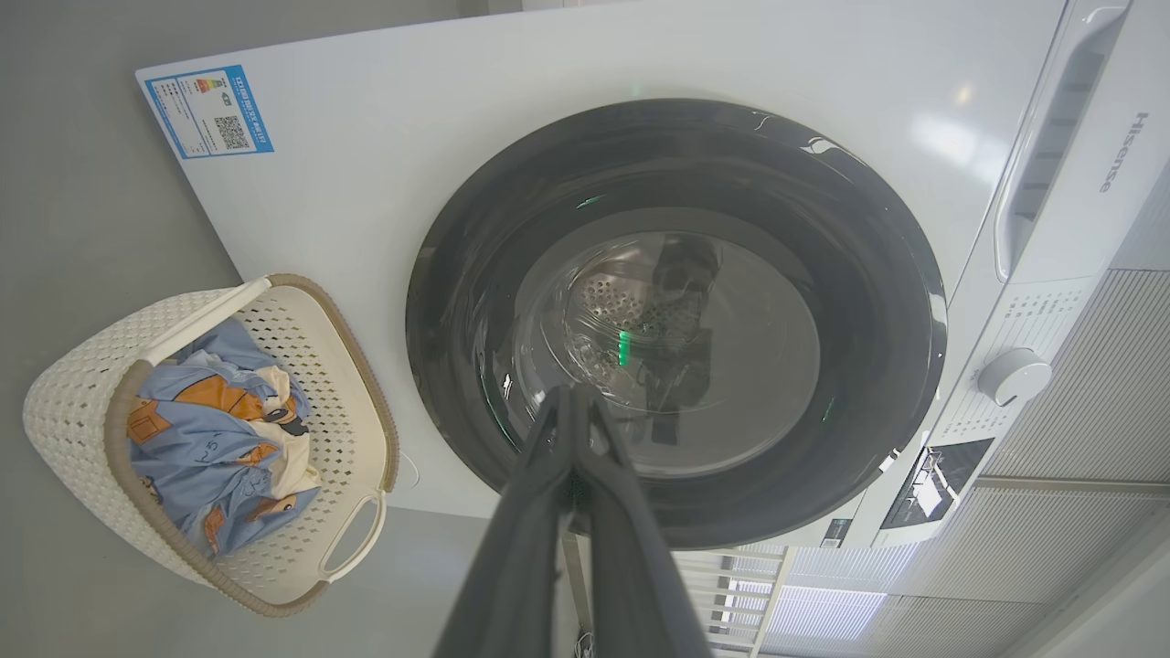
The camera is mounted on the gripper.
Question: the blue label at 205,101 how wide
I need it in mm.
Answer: ~58 mm

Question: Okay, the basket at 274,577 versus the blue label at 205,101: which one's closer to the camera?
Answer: The blue label

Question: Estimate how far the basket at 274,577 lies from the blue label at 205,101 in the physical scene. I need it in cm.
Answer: ~40.9 cm

